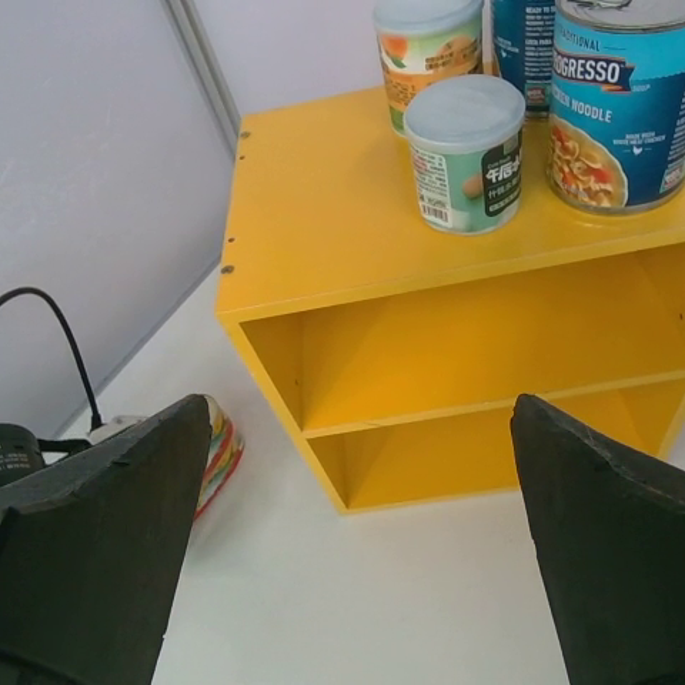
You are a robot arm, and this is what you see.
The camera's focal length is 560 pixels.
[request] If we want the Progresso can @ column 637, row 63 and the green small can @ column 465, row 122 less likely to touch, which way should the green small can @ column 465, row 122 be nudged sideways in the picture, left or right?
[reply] left
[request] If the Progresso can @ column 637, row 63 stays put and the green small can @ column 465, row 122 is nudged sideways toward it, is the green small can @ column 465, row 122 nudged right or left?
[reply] right
